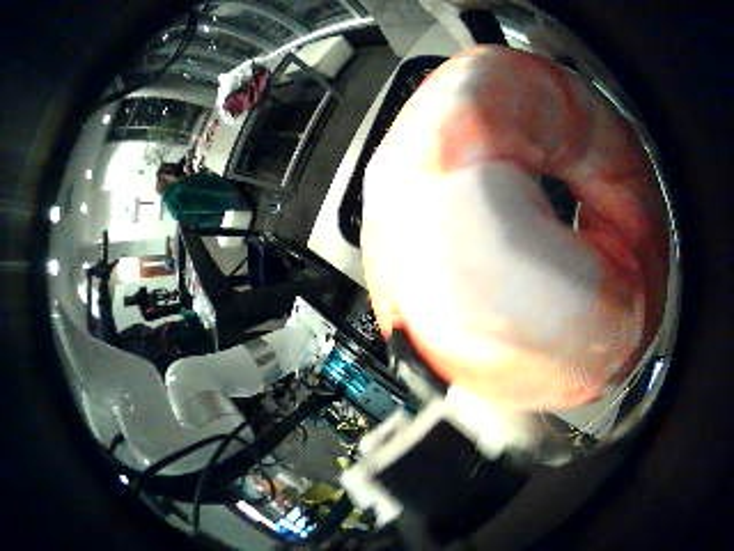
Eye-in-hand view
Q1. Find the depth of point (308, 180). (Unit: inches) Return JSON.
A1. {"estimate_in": 50.8}

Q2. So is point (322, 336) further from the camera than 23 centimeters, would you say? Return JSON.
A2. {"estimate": true}

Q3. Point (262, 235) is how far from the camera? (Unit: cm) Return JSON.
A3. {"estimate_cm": 114.3}

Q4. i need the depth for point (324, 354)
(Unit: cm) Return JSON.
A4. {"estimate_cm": 37.8}

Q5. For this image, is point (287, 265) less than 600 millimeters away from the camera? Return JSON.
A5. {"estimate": false}

